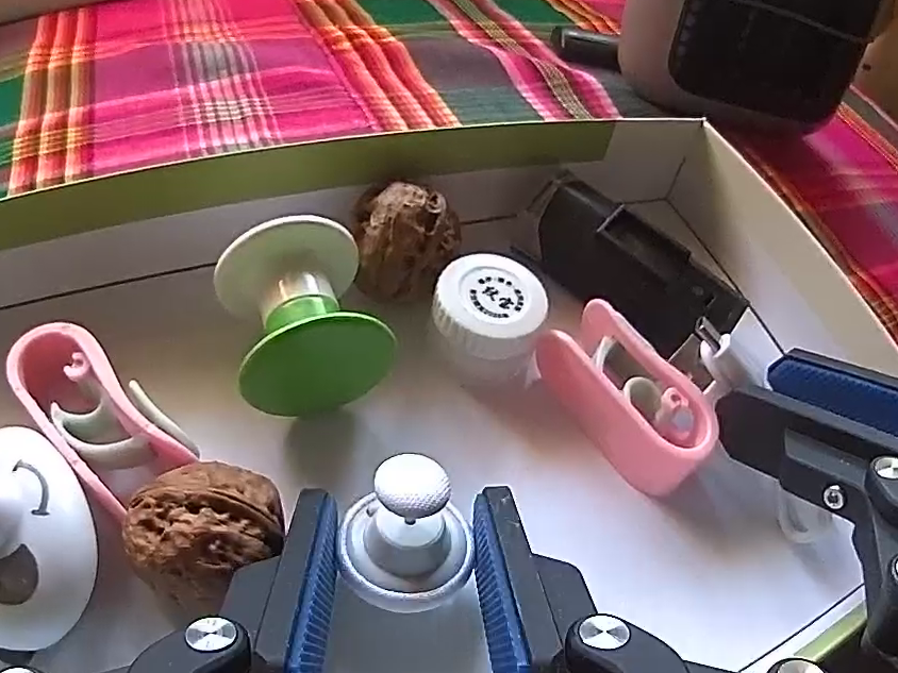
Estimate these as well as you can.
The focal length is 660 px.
- How wide is the white cap from the gripper's point of view?
- The estimated width of the white cap is 1.0in.
- depth check: the white cap vs the white round holder, which is farther
- Looking at the white cap and the white round holder, the one further back is the white cap.
- Report the point-to-point distance between the white cap @ (491, 310) and the green-and-white spool @ (301, 321).
- From the white cap to the green-and-white spool it is 1.8in.
- So how far away from us is the small silver knob in this picture?
- Seen from the camera, the small silver knob lies at a depth of 4.3in.
